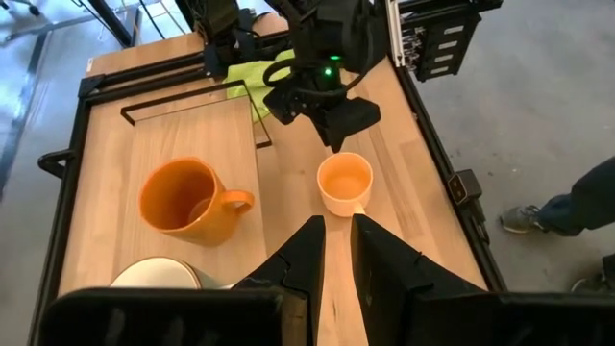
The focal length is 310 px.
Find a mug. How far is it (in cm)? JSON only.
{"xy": [188, 208], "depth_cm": 40.8}
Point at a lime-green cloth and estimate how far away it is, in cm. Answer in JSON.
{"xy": [248, 71], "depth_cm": 70.7}
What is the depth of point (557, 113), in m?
1.551
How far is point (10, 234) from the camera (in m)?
1.709
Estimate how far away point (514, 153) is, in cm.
148.3
